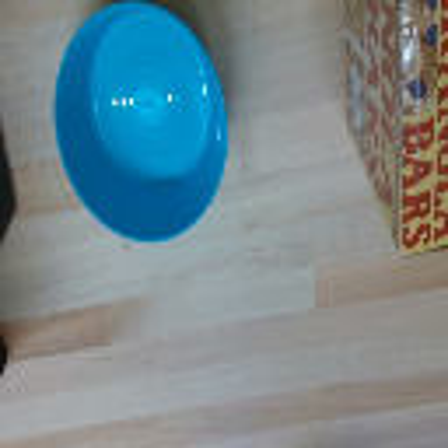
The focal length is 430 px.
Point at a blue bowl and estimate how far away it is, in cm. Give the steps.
Pixel: (141, 120)
Edge pixels: (57, 122), (225, 122)
Span in the image = 225 - 57 = 168 px
Physical span: about 12.4 cm
Distance = focal length * physical span / span in the image = 430 * 12.4 / 168 = 31.7 cm
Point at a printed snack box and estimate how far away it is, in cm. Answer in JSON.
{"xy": [397, 50], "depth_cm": 22.5}
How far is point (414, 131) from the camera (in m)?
0.229
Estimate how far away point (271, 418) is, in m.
0.454
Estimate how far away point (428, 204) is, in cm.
24.4
